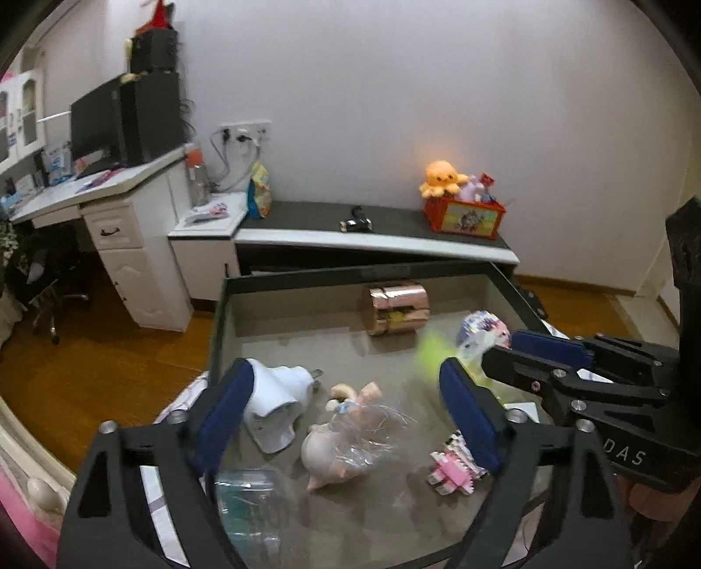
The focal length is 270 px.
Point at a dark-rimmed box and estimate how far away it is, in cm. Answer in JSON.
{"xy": [359, 273], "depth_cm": 24.6}
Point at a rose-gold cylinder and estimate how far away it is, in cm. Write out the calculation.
Pixel: (396, 308)
Edges: (391, 285), (398, 332)
Span in the image = √((398 − 391)² + (332 − 285)²) = 48 px
Actual span ≈ 4.3 cm
Depth = focal length × actual span ÷ span in the image = 270 × 4.3 ÷ 48 = 24.2 cm
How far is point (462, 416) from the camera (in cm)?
8.3
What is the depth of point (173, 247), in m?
0.934
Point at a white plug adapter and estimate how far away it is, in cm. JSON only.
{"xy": [275, 402], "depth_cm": 14.1}
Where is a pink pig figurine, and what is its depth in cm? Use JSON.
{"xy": [322, 458], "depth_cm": 13.2}
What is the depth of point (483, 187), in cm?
108.7
